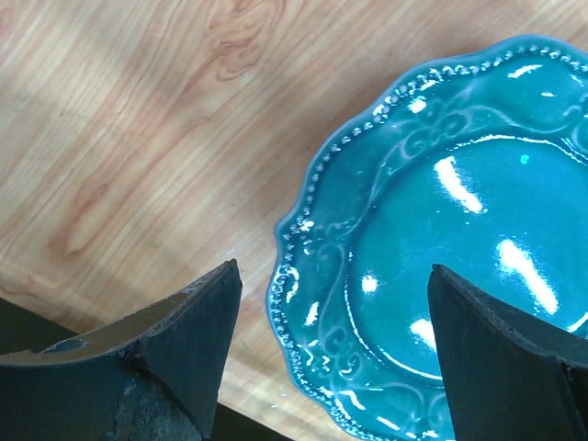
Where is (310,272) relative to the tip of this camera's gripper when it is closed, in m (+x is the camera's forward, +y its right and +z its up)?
(0.029, -0.007, -0.004)

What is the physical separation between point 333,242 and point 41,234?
157 millimetres

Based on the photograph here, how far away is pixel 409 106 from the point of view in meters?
0.153

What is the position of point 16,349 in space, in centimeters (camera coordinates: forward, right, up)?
(19.4, -12.6, -5.9)

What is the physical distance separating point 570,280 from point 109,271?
0.792ft

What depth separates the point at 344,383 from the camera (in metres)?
0.196

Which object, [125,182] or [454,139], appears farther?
[125,182]

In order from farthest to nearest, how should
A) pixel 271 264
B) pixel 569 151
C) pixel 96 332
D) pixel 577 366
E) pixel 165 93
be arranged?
1. pixel 271 264
2. pixel 165 93
3. pixel 569 151
4. pixel 96 332
5. pixel 577 366

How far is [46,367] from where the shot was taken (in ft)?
0.174

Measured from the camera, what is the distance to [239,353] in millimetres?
235

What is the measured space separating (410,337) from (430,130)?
0.107 m

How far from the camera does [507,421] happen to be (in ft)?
0.253

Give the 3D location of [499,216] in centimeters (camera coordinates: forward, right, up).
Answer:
(18.0, 9.8, 0.2)

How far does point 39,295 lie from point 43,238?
0.035 m

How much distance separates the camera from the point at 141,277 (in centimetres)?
22.5

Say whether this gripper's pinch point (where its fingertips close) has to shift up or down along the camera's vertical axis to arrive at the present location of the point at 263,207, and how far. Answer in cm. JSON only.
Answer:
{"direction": "up", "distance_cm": 2.6}

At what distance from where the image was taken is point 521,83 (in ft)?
0.481

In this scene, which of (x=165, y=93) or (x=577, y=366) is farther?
(x=165, y=93)

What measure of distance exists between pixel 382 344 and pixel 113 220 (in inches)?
6.06

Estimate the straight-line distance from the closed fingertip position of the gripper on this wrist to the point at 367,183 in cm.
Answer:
4.3

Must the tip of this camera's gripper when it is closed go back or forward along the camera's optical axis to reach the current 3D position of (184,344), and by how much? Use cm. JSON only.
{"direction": "back", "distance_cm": 5.2}

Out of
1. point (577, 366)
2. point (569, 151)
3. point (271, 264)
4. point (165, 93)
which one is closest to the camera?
point (577, 366)

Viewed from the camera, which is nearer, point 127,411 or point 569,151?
point 127,411

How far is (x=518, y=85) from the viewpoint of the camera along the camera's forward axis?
147 millimetres

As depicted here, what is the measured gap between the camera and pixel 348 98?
7.36 inches

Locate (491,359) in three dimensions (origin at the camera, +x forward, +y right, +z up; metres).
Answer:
(0.085, 0.045, -0.032)

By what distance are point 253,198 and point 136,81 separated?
0.251ft
